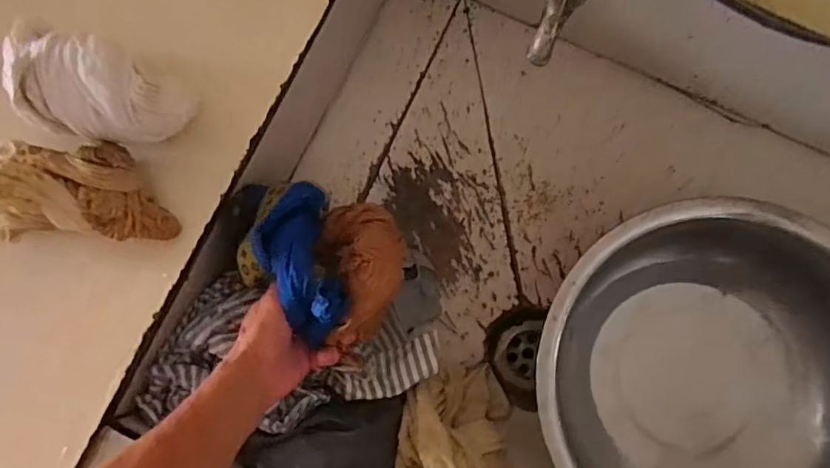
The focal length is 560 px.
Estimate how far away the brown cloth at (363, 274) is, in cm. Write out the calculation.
Edge pixels: (354, 203), (369, 337)
Physical size ≈ 12.0 cm
Size in the image = √((369 − 354)² + (337 − 203)²) = 135 px
Depth = focal length × physical size / size in the image = 560 × 12.0 / 135 = 49.8 cm
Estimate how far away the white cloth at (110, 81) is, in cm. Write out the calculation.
Edge pixels: (2, 67), (198, 110)
Physical size ≈ 15.7 cm
Size in the image = √((198 − 2)² + (110 − 67)²) = 201 px
Depth = focal length × physical size / size in the image = 560 × 15.7 / 201 = 43.7 cm
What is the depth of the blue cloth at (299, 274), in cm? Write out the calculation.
Edge pixels: (291, 182), (322, 346)
Physical size ≈ 14.0 cm
Size in the image = √((322 − 291)² + (346 − 182)²) = 167 px
Depth = focal length × physical size / size in the image = 560 × 14.0 / 167 = 46.9 cm
